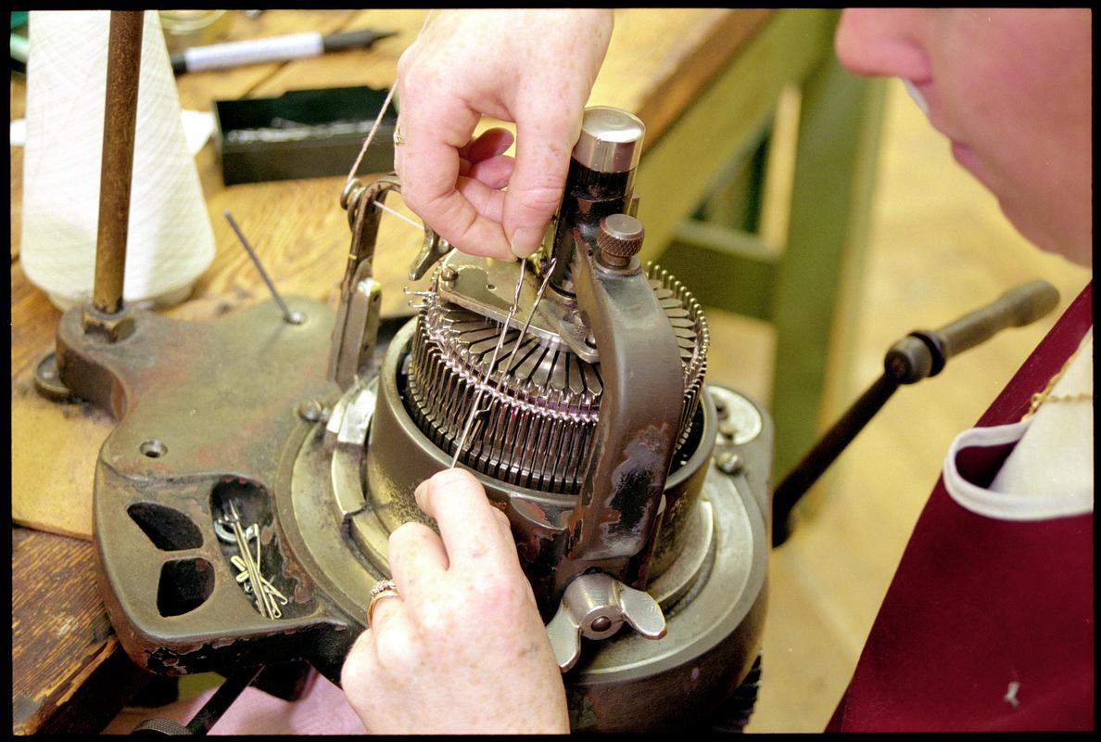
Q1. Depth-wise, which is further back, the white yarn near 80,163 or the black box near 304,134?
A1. black box

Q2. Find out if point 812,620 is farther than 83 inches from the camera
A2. no

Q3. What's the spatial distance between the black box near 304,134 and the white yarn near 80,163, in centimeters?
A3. 20.3

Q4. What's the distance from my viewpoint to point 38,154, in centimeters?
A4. 93.5

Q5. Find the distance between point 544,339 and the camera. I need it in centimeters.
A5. 77.5

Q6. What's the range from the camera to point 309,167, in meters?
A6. 1.102

